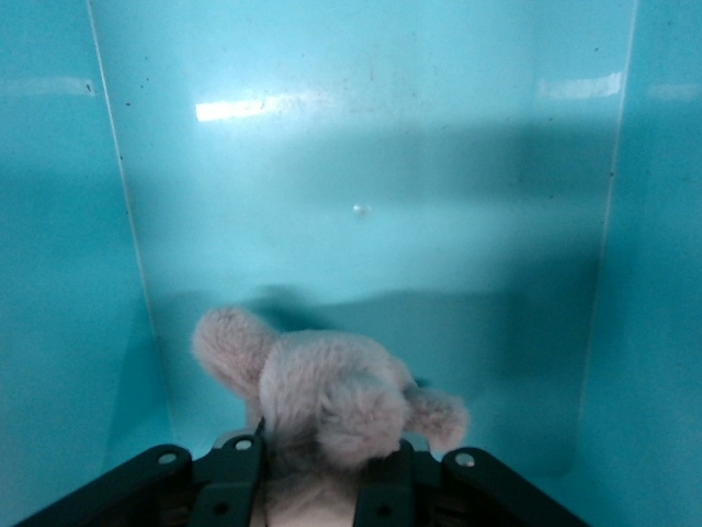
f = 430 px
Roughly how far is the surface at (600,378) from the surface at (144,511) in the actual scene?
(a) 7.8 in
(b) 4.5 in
a
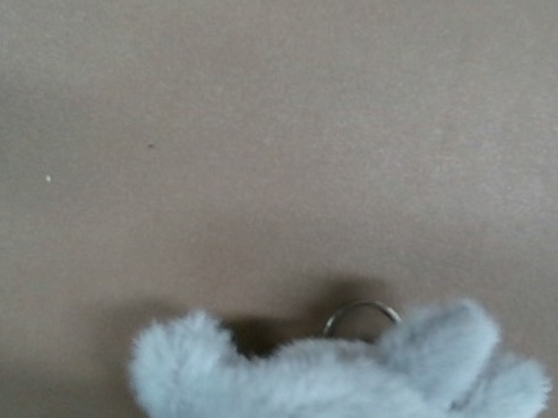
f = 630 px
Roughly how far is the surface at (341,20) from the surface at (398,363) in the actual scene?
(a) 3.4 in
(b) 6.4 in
a
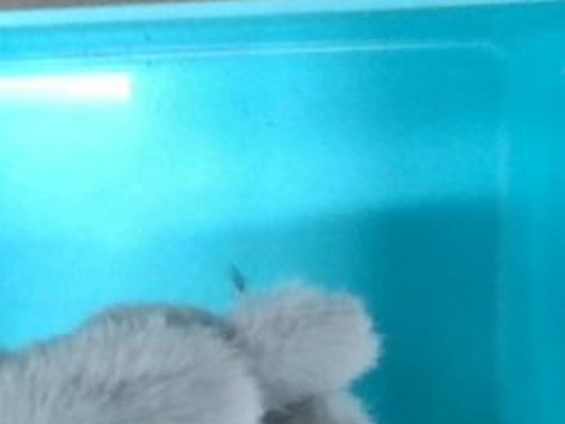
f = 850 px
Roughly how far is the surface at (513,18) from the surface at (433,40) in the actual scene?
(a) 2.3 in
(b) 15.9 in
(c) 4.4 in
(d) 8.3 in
a
